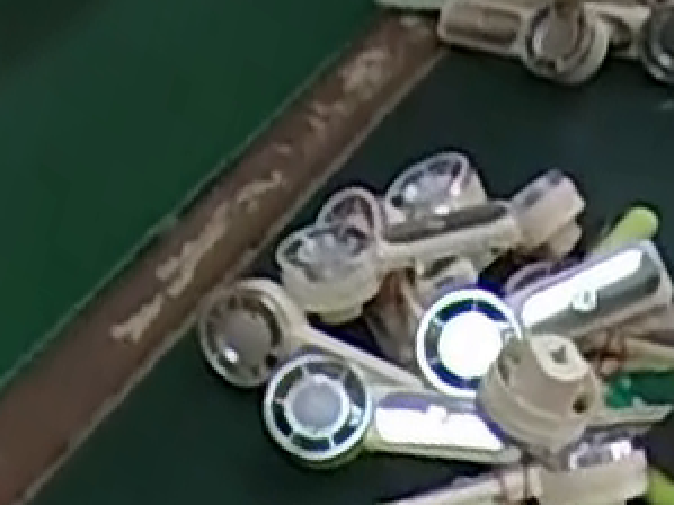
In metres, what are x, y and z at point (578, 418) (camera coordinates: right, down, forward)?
(0.083, 0.057, 0.540)

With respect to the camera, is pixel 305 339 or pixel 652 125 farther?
pixel 652 125

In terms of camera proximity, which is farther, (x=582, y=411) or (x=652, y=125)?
(x=652, y=125)

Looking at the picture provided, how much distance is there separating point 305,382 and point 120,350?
0.342 ft

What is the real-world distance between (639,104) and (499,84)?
0.07m

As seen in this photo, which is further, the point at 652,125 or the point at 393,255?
the point at 652,125

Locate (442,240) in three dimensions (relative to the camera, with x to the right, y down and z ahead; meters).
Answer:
(0.040, -0.005, 0.597)

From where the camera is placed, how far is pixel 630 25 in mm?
745

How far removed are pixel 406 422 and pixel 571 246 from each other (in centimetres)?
13.4

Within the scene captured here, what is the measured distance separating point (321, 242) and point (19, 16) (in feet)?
2.97

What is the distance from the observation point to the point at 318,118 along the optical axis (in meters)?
0.75

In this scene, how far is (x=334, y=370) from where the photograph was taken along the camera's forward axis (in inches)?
21.87

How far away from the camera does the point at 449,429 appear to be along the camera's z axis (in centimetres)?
54.9

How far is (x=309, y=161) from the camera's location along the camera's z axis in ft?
2.38

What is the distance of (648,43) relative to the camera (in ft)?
2.40

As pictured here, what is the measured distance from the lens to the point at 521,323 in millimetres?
578

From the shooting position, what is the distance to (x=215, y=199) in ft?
2.33

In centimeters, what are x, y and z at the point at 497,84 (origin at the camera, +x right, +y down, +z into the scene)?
(7.9, -8.3, 78.2)

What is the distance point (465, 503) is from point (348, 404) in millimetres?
58

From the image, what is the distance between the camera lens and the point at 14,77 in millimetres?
1486

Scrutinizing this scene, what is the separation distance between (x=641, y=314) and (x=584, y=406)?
44mm
